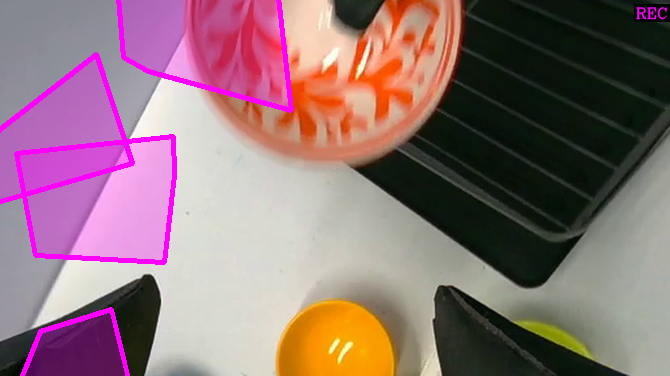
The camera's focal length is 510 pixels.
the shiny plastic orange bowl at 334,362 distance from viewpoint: 483 mm
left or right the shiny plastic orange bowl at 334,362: right
